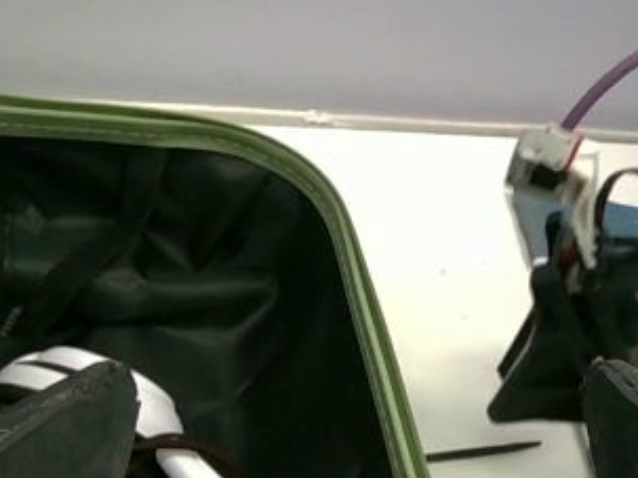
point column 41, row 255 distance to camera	20.7 inches.
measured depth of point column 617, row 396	5.1 inches.
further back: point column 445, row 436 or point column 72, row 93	Point column 72, row 93.
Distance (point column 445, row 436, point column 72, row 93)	17.9 inches.
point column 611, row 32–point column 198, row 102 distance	17.4 inches.
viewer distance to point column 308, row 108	33.0 inches.
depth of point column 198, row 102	31.5 inches.
